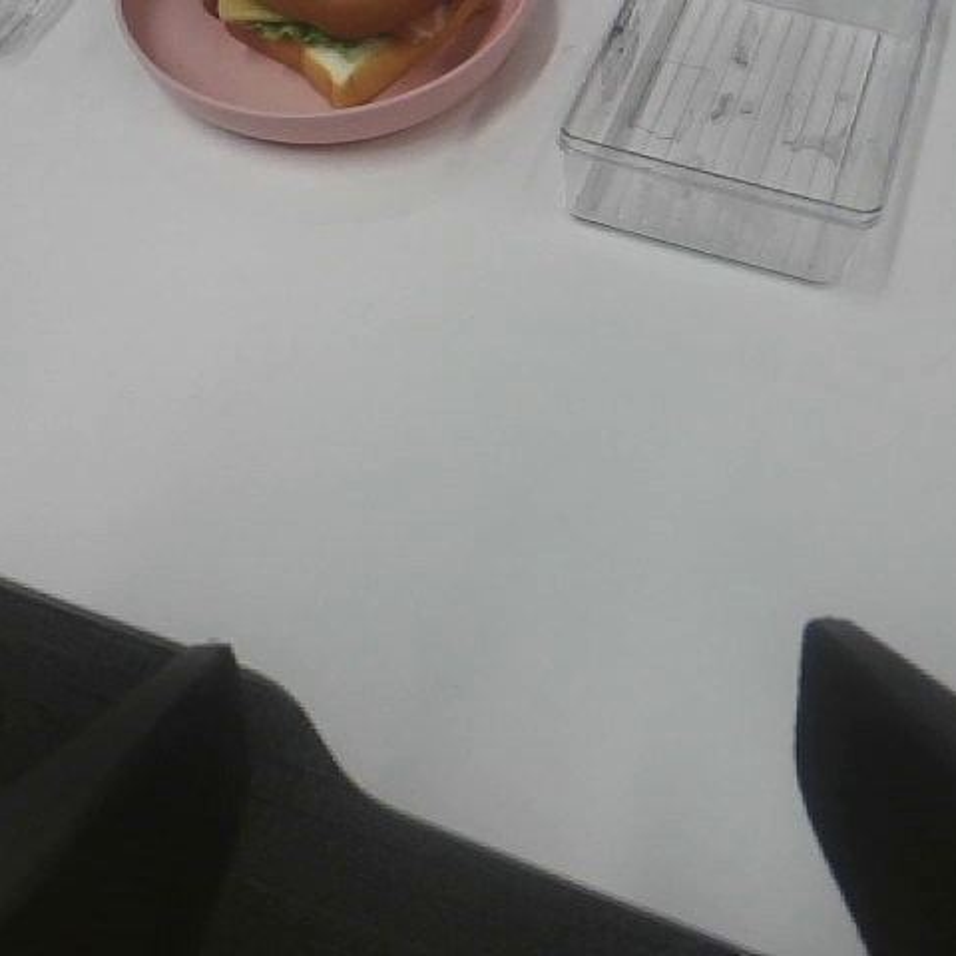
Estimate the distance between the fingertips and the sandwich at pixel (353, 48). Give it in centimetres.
41.2 centimetres.
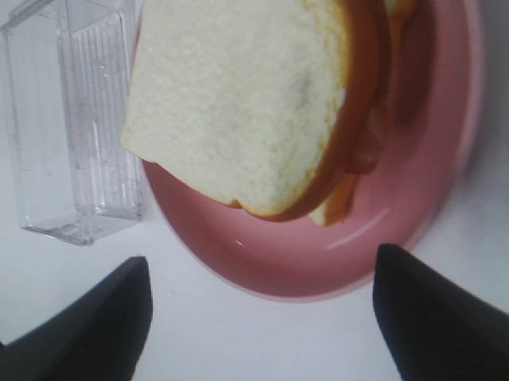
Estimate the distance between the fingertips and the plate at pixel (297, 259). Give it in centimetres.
9.9 centimetres.
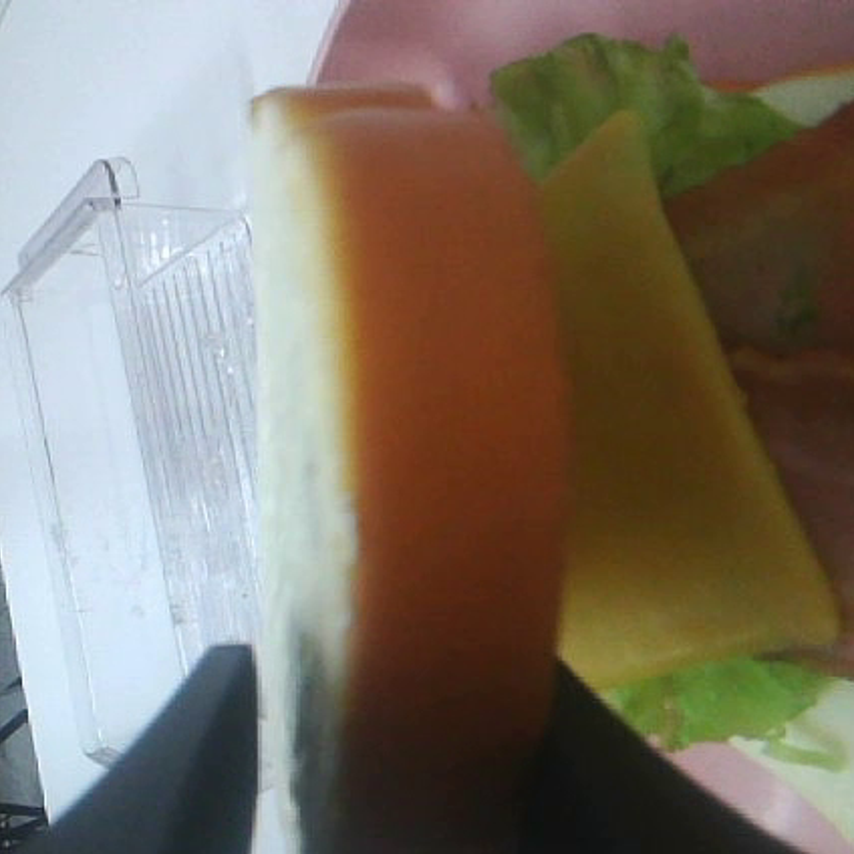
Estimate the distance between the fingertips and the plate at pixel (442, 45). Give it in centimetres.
14.4 centimetres.
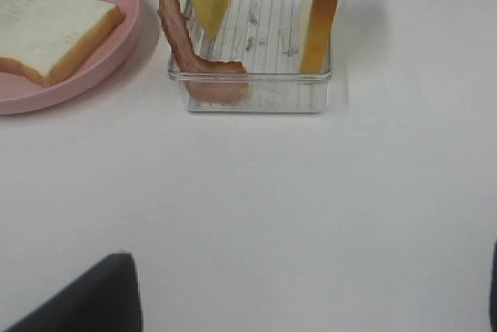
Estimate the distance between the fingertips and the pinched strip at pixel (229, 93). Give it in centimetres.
35.4 centimetres.
